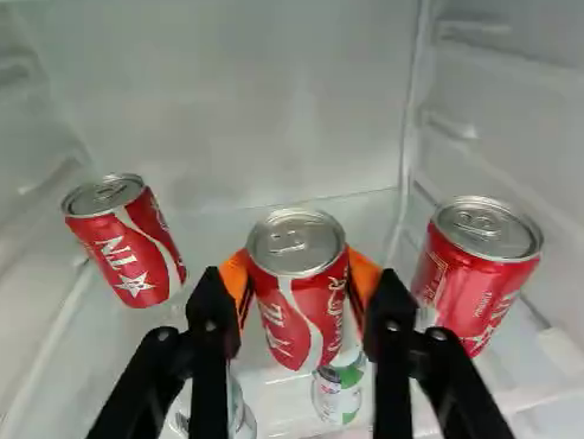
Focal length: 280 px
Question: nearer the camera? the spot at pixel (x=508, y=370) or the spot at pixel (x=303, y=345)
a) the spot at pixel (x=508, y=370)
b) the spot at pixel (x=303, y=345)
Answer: b)

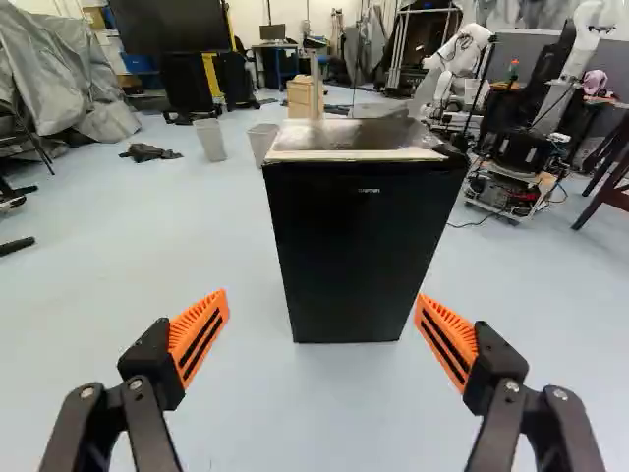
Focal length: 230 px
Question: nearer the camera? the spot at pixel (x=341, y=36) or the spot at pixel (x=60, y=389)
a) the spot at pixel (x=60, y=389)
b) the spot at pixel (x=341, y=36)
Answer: a)

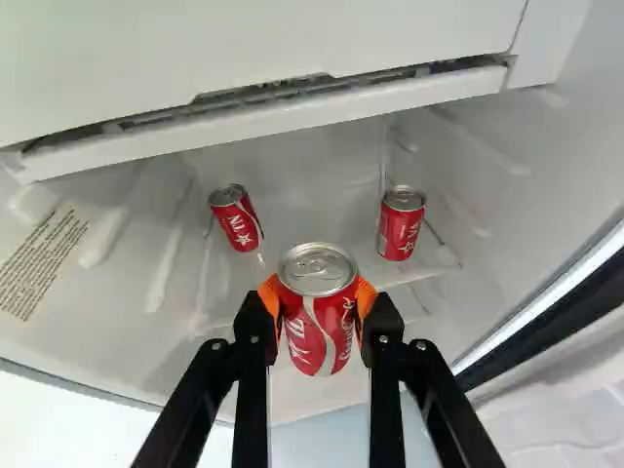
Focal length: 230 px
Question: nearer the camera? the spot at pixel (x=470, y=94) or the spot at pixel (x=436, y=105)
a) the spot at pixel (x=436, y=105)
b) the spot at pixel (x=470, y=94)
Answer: b)

